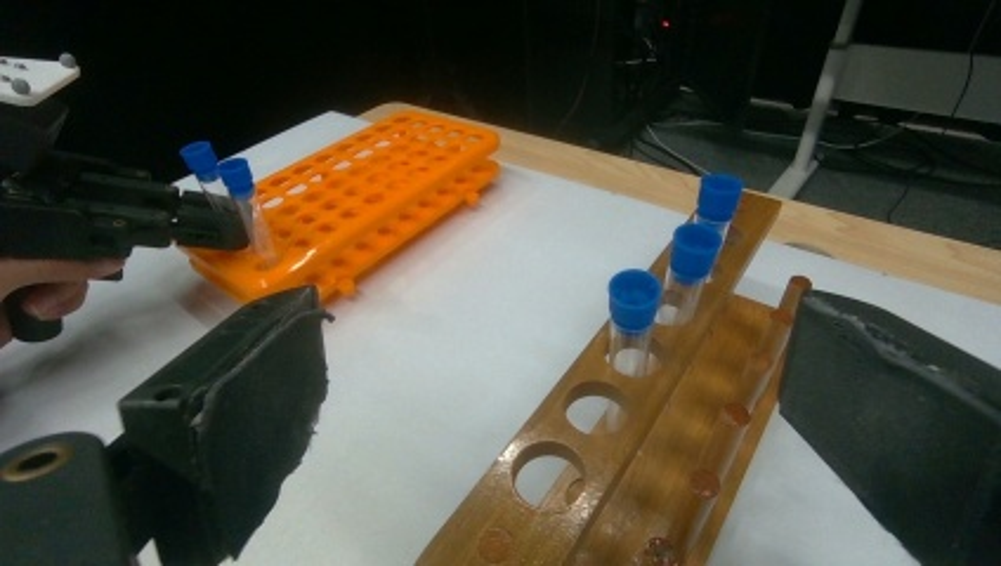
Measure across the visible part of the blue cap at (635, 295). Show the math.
Physical span ≈ 2.0 cm
Opposite edges: (635, 270), (635, 331)
Apparent span = 331 - 270 = 61 px
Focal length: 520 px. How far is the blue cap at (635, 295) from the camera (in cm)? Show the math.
Distance = focal length * physical span / apparent span = 520 * 2.0 / 61 = 17.0 cm
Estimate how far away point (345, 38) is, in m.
1.412
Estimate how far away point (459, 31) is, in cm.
151.5
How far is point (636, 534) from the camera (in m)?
0.211
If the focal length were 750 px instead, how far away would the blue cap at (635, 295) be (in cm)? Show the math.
Distance = focal length * physical span / apparent span = 750 * 2.0 / 61 = 24.6 cm
